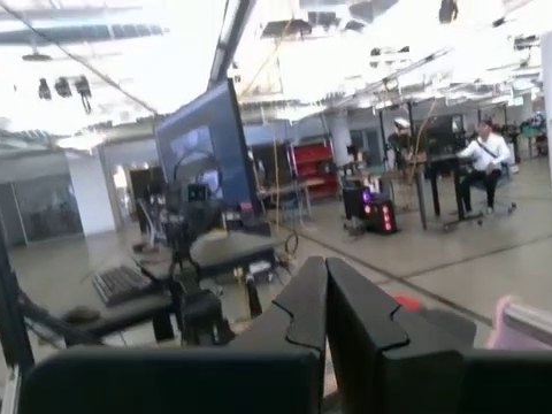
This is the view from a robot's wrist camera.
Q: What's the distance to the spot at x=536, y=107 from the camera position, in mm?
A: 5872
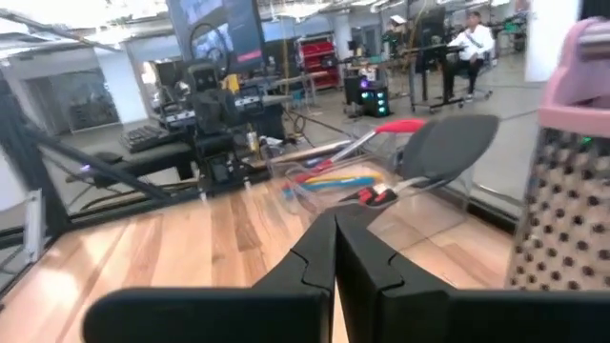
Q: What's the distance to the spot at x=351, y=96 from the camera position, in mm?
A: 5535
